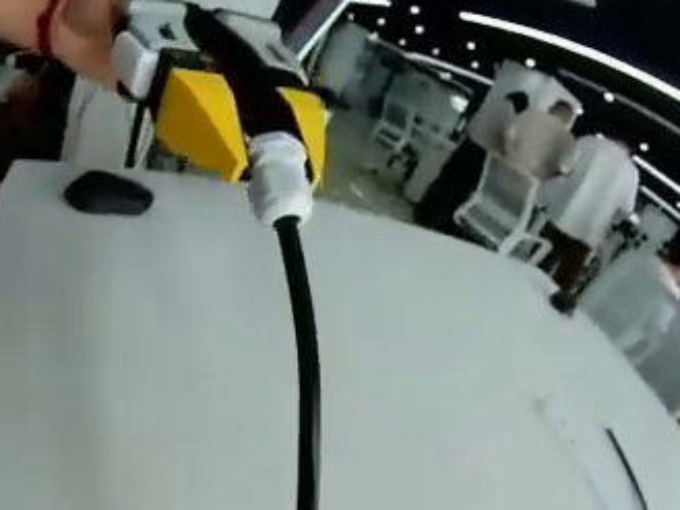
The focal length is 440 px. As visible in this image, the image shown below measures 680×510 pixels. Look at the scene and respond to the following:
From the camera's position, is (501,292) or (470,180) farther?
(470,180)

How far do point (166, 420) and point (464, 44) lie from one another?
546.2 cm

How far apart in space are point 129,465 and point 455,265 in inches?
26.00

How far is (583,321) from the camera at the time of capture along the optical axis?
951mm

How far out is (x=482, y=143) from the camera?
3086 millimetres

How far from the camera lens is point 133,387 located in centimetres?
24.5

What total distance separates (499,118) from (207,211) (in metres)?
3.166

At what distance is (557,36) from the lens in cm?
396.0

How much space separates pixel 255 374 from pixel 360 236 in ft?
1.266

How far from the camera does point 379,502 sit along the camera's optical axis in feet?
0.818

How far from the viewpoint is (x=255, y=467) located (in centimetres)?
23.3

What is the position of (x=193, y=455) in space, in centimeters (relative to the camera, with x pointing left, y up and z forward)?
(8.3, -11.3, 22.1)

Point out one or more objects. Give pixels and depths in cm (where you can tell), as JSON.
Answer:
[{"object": "gland", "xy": [277, 178], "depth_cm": 12.7}, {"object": "cable", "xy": [304, 459]}]

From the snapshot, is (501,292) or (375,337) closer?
(375,337)

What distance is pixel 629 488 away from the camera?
1.336 ft

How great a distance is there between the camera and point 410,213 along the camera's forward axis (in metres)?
3.989

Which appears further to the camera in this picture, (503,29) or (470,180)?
(503,29)

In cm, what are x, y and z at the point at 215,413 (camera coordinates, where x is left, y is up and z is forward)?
(7.8, -10.0, 25.7)
